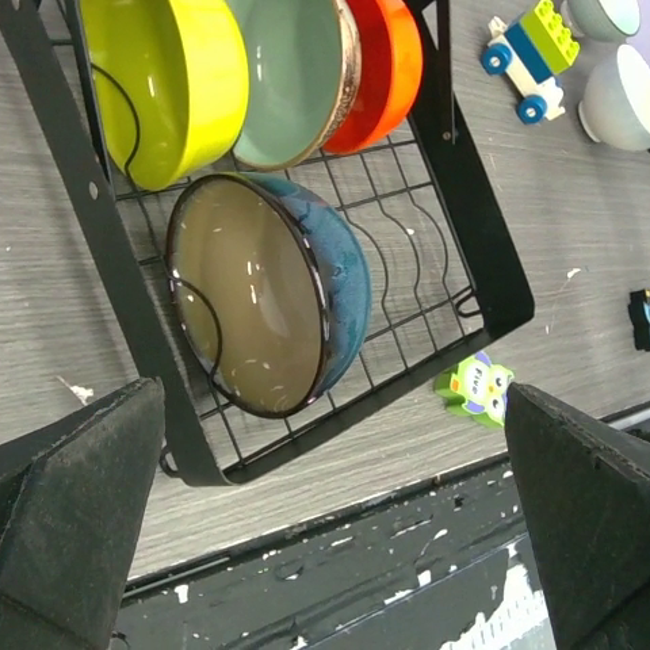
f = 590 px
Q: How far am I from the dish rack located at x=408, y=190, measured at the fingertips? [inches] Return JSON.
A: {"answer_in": 12.9}
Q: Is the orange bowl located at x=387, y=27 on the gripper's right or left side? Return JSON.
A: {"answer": "right"}
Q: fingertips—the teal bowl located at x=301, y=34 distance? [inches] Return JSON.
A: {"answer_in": 10.1}
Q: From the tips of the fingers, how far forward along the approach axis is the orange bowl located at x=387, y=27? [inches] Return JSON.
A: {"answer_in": 10.4}
